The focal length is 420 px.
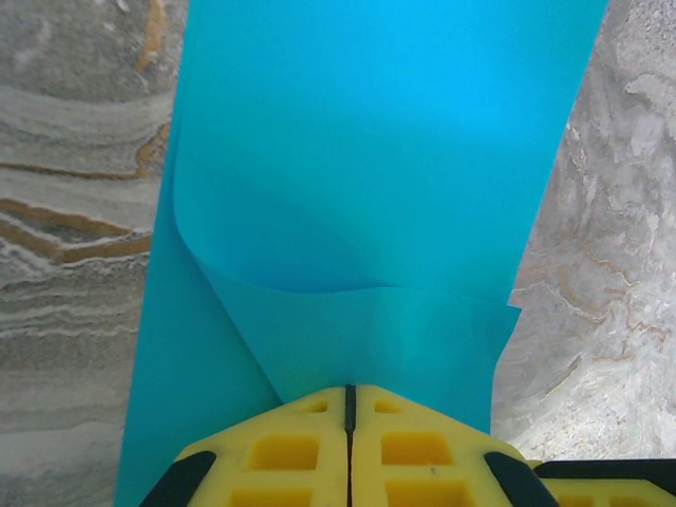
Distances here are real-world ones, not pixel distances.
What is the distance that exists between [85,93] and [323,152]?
0.04 meters

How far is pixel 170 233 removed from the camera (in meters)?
0.07

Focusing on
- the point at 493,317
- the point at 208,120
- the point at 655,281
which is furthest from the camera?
the point at 655,281

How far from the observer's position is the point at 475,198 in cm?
10.5

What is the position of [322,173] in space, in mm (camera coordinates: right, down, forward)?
(-4, -15, 78)

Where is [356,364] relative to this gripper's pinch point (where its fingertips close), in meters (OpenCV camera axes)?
(0.002, -0.010, 0.000)

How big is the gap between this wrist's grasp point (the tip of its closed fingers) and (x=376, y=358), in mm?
13

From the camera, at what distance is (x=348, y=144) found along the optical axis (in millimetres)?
80

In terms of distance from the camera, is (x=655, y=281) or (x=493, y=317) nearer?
(x=493, y=317)

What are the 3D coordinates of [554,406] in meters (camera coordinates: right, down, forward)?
(0.082, 0.059, 0.161)

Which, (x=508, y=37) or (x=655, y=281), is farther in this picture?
(x=655, y=281)

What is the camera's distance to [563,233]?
0.428 feet

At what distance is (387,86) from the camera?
0.08 metres

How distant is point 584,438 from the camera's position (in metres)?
0.19

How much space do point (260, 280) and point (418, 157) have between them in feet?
0.14

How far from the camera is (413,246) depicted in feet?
0.32

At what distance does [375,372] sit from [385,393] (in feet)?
0.04

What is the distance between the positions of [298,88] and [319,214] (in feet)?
0.07

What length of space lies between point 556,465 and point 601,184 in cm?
8.9

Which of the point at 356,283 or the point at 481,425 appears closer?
the point at 356,283

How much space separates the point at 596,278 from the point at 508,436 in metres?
0.07

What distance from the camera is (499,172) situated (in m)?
0.11

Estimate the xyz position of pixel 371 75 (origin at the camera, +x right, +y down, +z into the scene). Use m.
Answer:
(0.005, -0.034, 0.079)

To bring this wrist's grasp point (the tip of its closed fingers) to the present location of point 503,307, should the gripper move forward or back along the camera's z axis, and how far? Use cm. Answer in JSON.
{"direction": "forward", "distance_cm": 2.9}

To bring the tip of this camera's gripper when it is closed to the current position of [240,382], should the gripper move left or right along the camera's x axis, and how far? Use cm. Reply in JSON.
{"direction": "left", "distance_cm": 2.1}

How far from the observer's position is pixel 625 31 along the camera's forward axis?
12.1cm

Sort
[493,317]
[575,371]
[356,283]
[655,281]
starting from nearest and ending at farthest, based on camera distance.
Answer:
[356,283] → [493,317] → [575,371] → [655,281]
